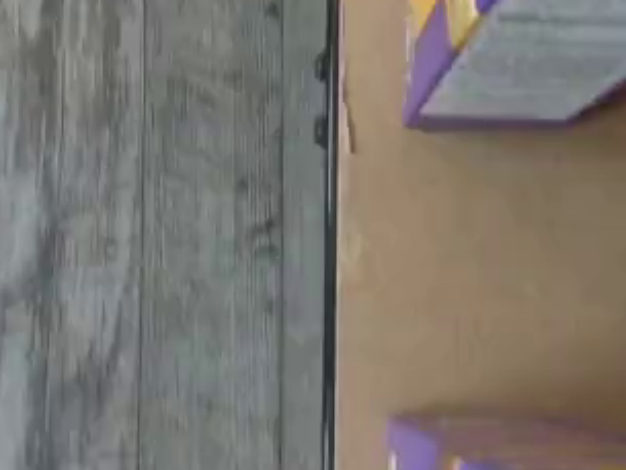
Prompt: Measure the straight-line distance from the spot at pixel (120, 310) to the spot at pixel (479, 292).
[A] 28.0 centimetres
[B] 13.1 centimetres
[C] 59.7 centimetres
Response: [B]

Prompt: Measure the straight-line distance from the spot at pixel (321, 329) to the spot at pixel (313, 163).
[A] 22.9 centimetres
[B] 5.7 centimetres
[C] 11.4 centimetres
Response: [B]

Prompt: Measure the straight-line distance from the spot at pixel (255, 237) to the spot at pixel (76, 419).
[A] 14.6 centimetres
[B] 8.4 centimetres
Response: [B]

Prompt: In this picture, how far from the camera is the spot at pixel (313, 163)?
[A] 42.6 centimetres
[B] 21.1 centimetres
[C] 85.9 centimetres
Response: [A]

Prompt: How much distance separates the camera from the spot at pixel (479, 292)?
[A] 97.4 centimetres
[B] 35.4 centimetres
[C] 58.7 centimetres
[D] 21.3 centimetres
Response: [B]

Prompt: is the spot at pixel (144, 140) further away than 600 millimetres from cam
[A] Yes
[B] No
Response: [B]

